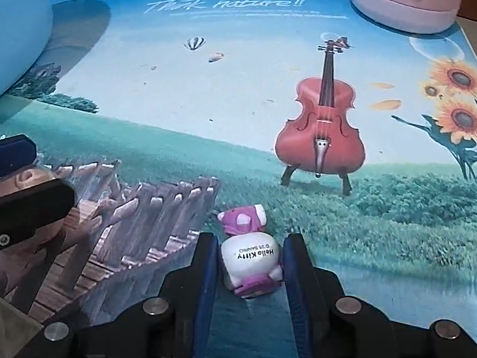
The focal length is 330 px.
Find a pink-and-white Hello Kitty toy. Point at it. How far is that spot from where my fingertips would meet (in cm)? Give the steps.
Where the fingertips would meet: at (251, 247), depth ~ 12.9 cm
Pink-and-white Hello Kitty toy: at (249, 254), depth ~ 11.3 cm
Ahead = object depth - fingertip depth = 11.3 - 12.9 = -1.6 cm
Right of the fingertips ~ -0.1 cm
Down from the fingertips ~ -0.2 cm
Straight-line distance = sqrt(ahead**2 + right**2 + down**2) = sqrt((-1.6)**2 + (-0.1)**2 + (-0.2)**2) = 1.6 cm
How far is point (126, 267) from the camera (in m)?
0.129
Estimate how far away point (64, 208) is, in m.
0.124
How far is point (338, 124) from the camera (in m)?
0.176
